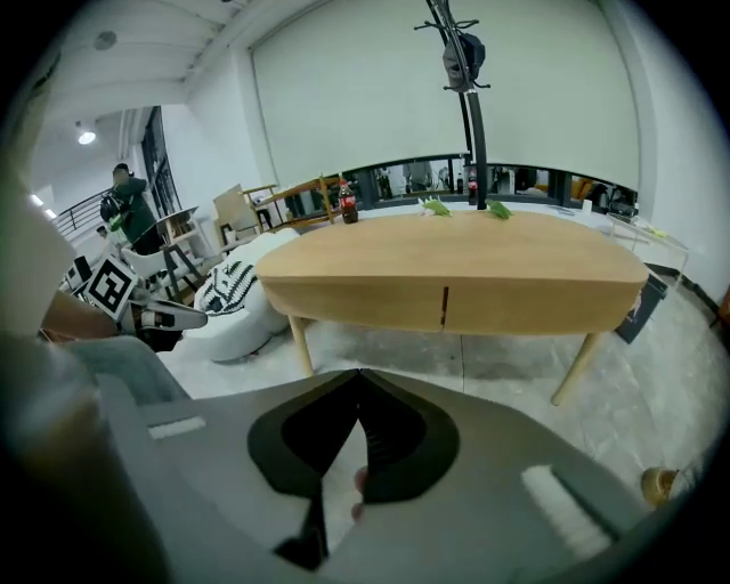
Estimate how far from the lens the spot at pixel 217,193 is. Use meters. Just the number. 1.61
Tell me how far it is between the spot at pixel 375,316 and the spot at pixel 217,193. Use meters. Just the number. 2.49
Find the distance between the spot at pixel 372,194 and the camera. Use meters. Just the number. 1.36
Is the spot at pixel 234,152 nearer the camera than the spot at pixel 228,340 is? no
